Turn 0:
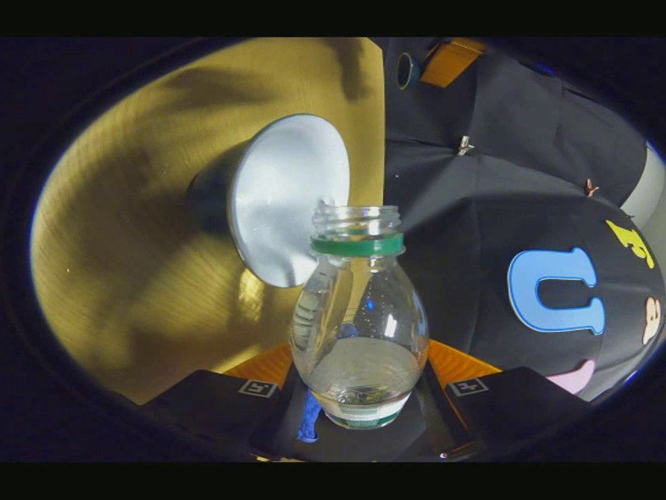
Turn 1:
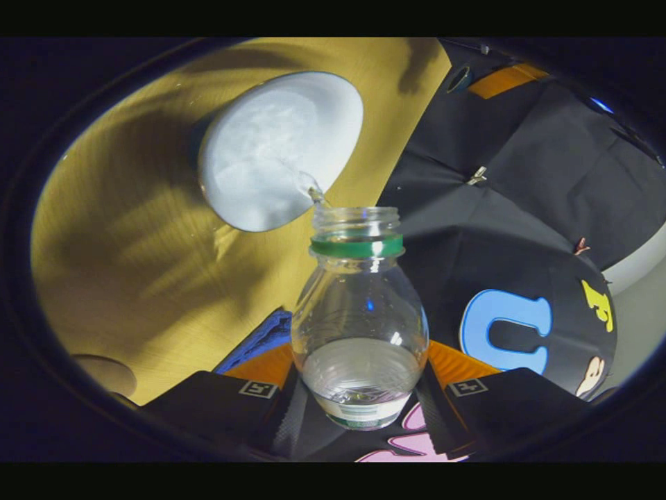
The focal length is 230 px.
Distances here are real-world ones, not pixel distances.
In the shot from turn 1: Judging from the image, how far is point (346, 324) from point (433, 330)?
My estimate is 48.7 cm.
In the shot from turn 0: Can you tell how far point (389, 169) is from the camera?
Close to 59.5 cm.
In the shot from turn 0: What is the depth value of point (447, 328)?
Close to 43.7 cm.
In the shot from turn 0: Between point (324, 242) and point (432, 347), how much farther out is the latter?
About 2.0 cm.
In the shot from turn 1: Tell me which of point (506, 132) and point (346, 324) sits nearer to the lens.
Point (346, 324), I think.
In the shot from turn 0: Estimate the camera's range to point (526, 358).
Depth: 28.7 cm.
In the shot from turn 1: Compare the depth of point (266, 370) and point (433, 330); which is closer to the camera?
That's point (266, 370).
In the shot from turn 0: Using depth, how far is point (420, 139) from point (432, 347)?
It's about 65.8 cm.
